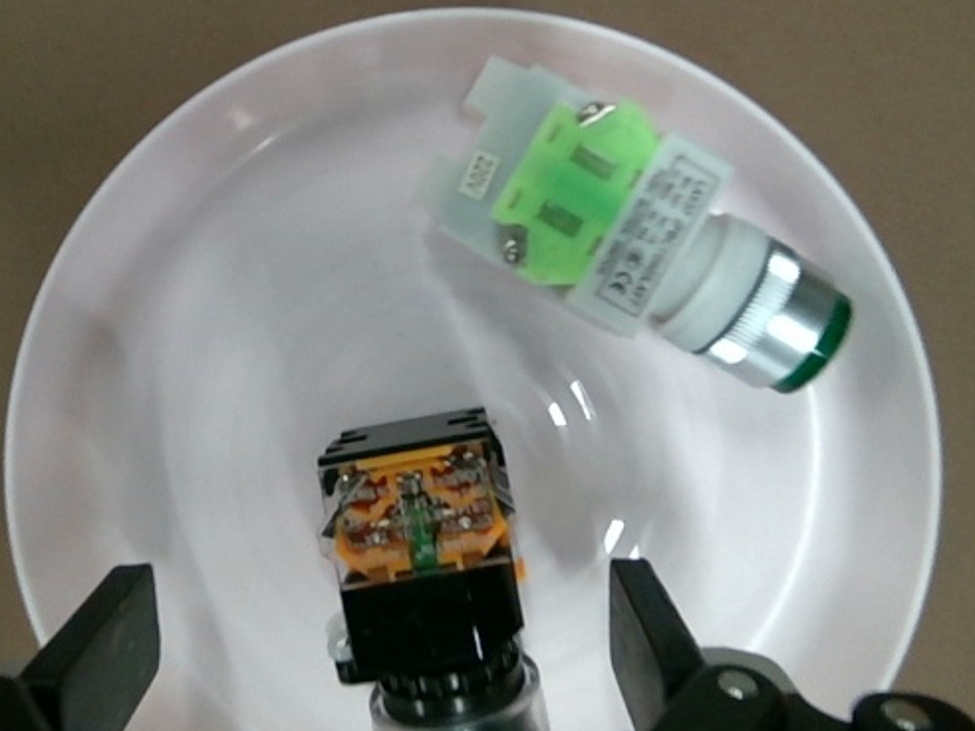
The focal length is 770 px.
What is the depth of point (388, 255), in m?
0.165
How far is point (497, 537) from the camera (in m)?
0.143
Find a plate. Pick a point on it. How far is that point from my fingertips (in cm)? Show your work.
Where the fingertips would meet: pixel (383, 575), depth ≈ 16.4 cm
Plate: pixel (255, 296), depth ≈ 16.6 cm
Forward = object depth − fingertip depth = 16.6 − 16.4 = 0.2 cm
Right of the fingertips ≈ -2.8 cm
Down from the fingertips ≈ -5.9 cm
Total distance = √(forward² + right² + down²) = √(0.2² + (-2.8)² + (-5.9)²) = 6.5 cm
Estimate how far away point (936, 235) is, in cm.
16.7
